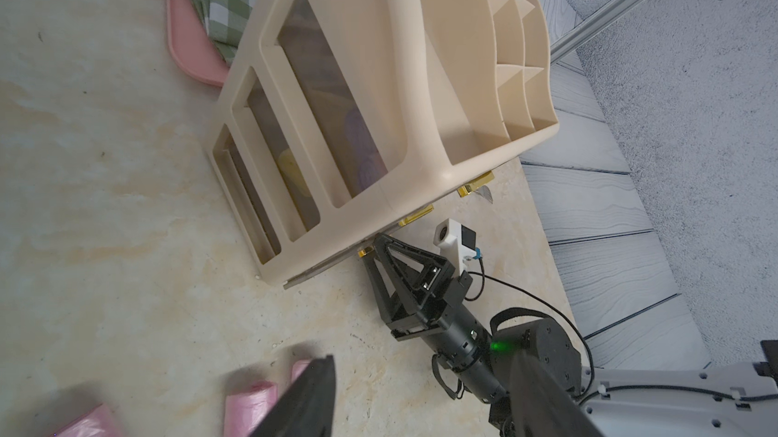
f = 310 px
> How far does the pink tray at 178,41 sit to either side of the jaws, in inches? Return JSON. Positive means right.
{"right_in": -9.8}
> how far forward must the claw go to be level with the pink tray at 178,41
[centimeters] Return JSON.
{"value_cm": 29.8}
